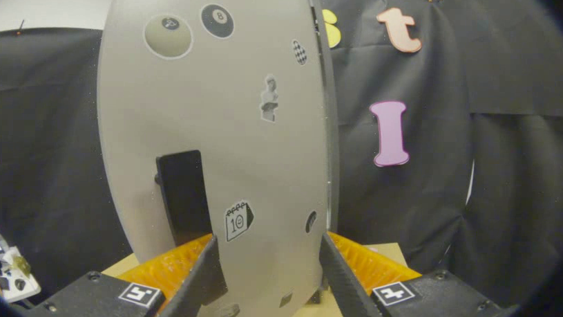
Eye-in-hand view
At what distance from the camera does pixel x=396, y=74 appear? A rough figure will do.
Answer:
approximately 85 centimetres
Determine whether pixel x=421, y=238 is positioned farther from the camera than pixel x=443, y=105. True or false?
Answer:
true
How far away from the viewer does pixel x=389, y=248 sit? A rough figure will do.
Answer:
approximately 85 centimetres
depth from camera for pixel x=358, y=109
A rough figure will do.
Answer:
approximately 94 centimetres
Need depth of pixel x=365, y=38 from the camera. A rough figure will do.
Answer:
approximately 85 centimetres
please estimate depth for pixel x=89, y=180
A rough figure will do.
Answer:
approximately 86 centimetres
